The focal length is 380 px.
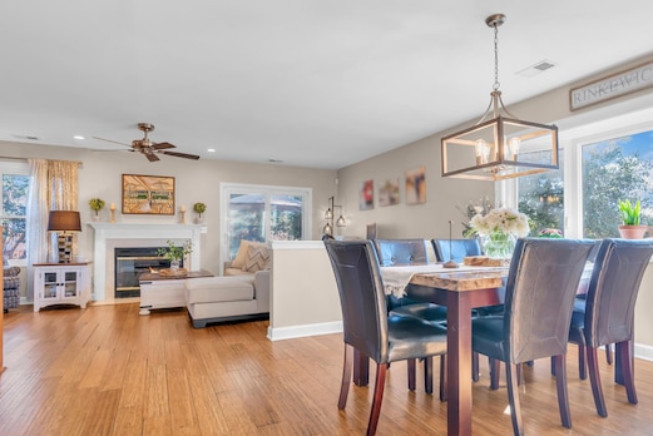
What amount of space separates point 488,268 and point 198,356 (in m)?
2.34

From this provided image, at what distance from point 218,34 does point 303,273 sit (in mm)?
2128

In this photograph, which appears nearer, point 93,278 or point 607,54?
point 607,54

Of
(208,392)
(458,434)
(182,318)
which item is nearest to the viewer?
(458,434)

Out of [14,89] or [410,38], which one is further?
[14,89]

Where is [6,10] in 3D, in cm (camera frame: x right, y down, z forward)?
(-195, -126, 247)

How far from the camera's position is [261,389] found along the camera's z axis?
2385 mm

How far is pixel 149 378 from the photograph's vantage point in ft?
8.48

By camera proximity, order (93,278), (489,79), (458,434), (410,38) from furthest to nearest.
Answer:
(93,278) > (489,79) > (410,38) > (458,434)

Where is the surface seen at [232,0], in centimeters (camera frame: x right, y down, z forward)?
(-55, -128, 235)

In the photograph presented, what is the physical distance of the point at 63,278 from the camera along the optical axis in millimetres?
5363

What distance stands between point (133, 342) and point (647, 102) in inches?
189

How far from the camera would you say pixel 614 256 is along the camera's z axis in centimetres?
198

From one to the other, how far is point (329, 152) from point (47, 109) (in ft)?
12.0

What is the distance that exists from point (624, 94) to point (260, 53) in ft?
9.60

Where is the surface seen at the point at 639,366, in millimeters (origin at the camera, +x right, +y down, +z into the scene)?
(2339, 1110, 2726)

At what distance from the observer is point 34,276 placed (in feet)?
17.4

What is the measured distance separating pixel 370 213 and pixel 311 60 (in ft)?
12.3

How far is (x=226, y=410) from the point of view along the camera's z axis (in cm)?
208

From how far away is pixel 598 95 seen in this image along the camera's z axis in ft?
10.6

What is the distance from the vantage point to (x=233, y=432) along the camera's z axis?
183cm

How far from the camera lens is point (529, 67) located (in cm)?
315
